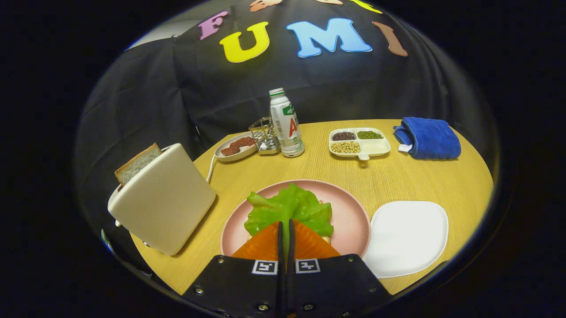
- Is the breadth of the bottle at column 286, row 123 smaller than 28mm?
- No.
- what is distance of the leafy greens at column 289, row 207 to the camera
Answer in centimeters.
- 15.6cm.
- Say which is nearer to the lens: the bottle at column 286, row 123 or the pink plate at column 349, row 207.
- The pink plate.
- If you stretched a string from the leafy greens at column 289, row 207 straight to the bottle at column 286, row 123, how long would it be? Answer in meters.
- 0.250m.
